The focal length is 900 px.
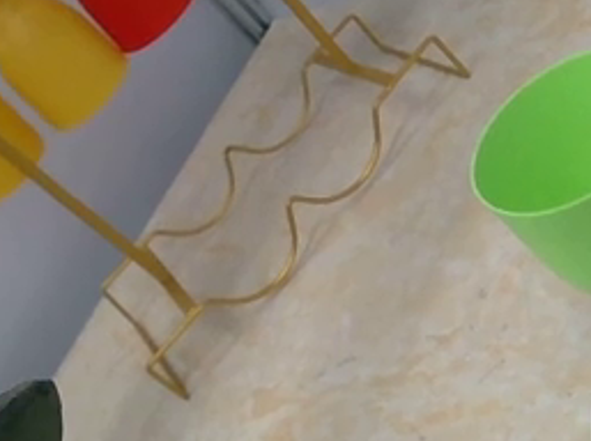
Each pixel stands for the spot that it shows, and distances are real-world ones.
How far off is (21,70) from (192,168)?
0.299m

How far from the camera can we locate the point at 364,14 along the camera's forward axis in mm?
917

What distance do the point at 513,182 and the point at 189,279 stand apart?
1.589 ft

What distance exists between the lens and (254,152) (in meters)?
0.880

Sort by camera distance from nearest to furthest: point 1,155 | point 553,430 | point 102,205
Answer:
point 553,430 → point 1,155 → point 102,205

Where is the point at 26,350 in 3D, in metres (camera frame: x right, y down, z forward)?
(-0.270, 0.132, 0.918)

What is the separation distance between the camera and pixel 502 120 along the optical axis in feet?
1.205

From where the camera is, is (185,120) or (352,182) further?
(185,120)

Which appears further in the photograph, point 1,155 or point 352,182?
point 352,182

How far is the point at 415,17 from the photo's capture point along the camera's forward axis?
84.0cm

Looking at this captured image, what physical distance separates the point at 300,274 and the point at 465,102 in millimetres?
185

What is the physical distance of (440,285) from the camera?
582 mm

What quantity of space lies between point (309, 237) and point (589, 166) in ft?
1.193

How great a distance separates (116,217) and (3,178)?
0.962 ft

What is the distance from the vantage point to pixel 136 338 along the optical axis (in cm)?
80.8

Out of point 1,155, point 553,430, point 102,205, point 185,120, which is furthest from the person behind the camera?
point 185,120

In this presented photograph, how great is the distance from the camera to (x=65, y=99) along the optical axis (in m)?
0.690

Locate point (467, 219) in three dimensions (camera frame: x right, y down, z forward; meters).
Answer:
(0.117, 0.000, 0.607)

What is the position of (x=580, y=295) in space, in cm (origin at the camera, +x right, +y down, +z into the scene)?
(16.1, 4.2, 49.8)

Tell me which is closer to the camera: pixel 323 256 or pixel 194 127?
pixel 323 256

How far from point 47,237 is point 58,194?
10.21 inches

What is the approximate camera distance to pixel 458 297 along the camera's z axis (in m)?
0.563

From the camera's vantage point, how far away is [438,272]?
592mm
